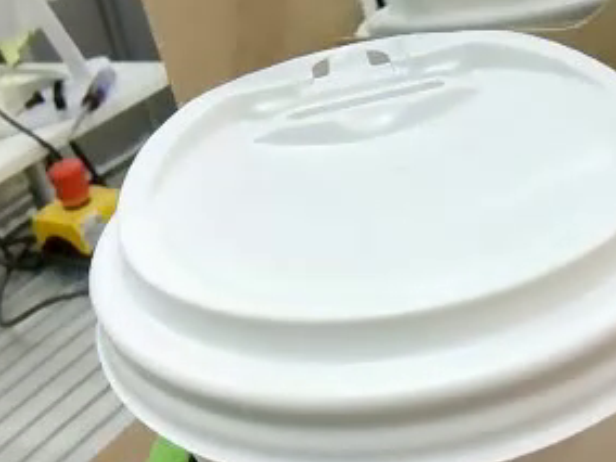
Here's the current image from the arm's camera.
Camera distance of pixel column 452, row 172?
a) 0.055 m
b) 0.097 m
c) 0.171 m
b)
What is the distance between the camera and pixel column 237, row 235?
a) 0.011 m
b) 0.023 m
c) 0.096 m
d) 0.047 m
c)
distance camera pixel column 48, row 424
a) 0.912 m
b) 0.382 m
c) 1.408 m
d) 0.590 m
d)
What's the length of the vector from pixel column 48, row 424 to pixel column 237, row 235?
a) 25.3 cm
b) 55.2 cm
b)
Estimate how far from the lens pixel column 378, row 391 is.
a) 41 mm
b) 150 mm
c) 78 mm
c)
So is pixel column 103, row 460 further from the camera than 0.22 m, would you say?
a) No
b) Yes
b)
